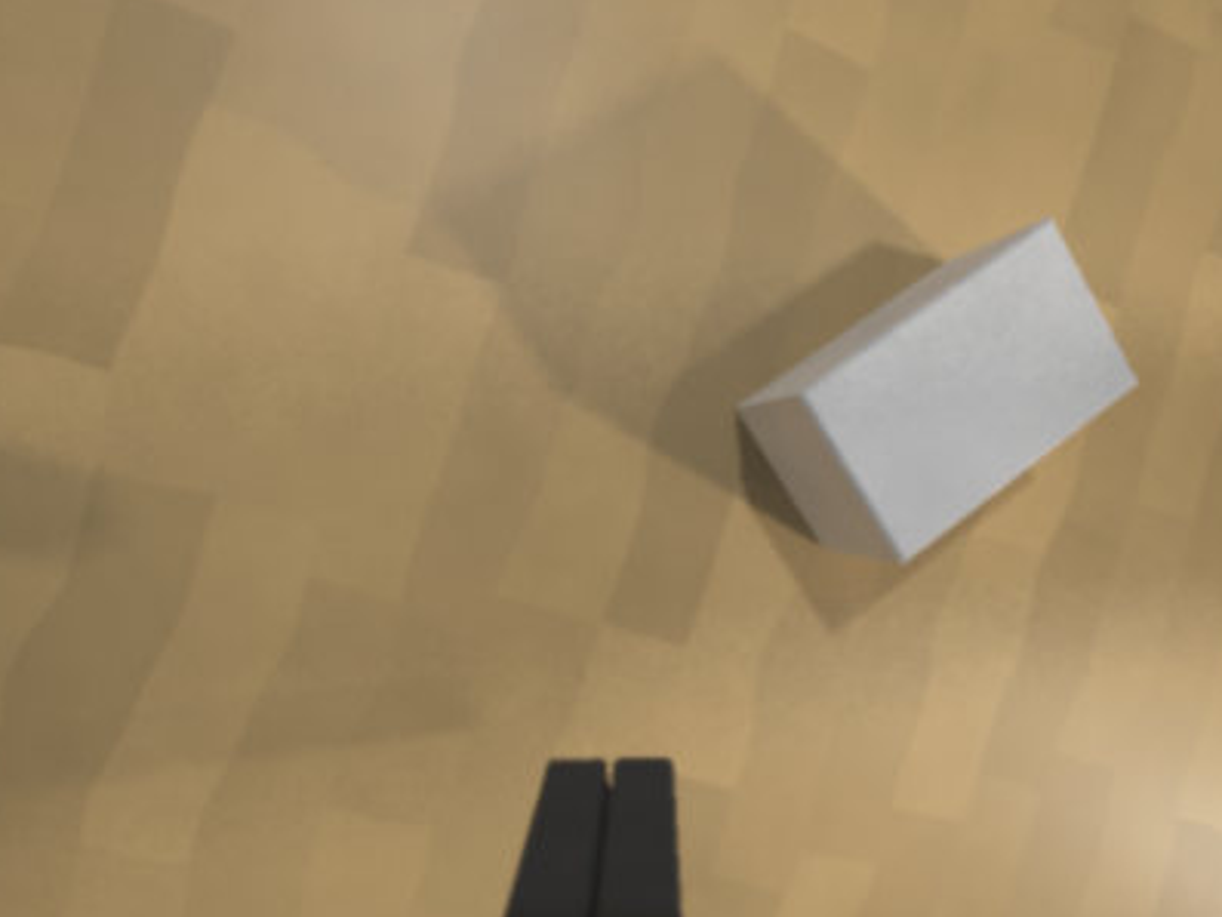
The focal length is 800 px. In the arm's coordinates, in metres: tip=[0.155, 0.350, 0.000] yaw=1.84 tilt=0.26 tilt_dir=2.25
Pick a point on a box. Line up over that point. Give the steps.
Box: at (940, 395)
Where the gripper would land: (572, 706)
Offset right in the image ≈ 0.064 m
Offset up in the image ≈ 0.063 m
Image right, in the arm's axes = (cos(yaw), sin(yaw)) = (cos(1.84), sin(1.84)) = (-0.266, 0.964)
Image up, in the arm's axes = (-sin(yaw), cos(yaw)) = (-0.964, -0.266)
Move = offset right × image right + offset up × image up = 0.064 × (-0.266, 0.964) + 0.063 × (-0.964, -0.266) = (-0.078, 0.045) m
New position = tip + move = (0.155, 0.350) + (-0.078, 0.045) = (0.077, 0.395) m
Length of the move = √((-0.078)² + 0.045²) = 0.090 m
Lined up before moving (within 0.02 m)? 0.090 ≥ 0.02, so no
